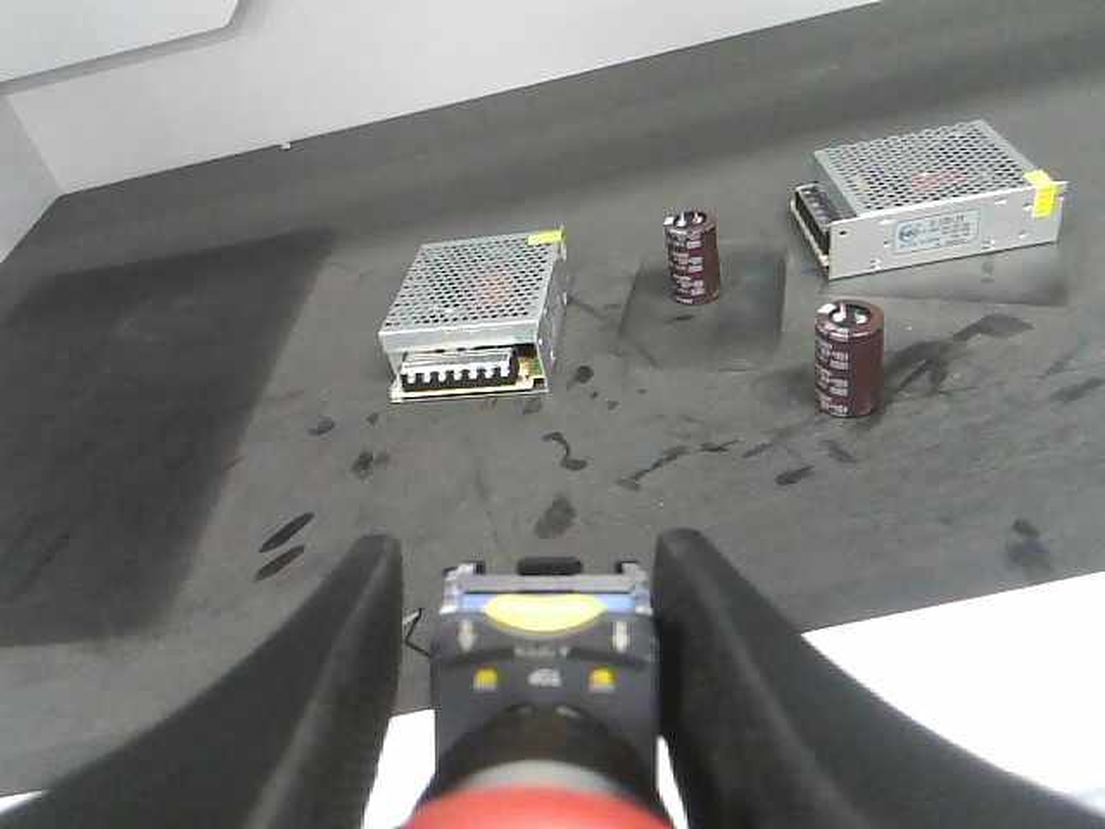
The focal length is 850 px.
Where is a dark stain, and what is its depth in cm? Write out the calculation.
Position in the image: (558, 518)
Edges: (543, 538), (571, 503)
Apparent span = √((571 − 543)² + (538 − 503)²) = 45 px
Actual span ≈ 2.3 cm
Depth = focal length × actual span / apparent span = 850 × 2.3 / 45 = 43.4 cm
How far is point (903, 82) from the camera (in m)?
0.733
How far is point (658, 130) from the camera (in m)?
0.759
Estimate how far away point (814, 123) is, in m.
0.704
